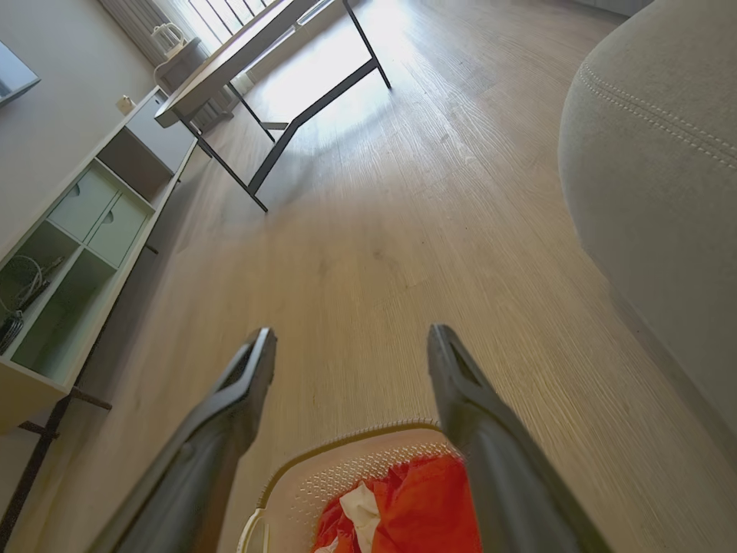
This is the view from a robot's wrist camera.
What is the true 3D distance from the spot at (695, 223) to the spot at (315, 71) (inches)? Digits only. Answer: 95.1
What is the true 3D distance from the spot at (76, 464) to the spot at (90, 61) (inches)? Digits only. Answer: 94.5
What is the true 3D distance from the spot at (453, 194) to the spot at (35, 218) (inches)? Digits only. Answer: 52.3
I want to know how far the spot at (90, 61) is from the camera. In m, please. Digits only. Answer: 2.230
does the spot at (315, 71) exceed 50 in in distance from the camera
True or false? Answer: True
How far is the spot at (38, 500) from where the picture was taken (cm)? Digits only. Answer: 110.7
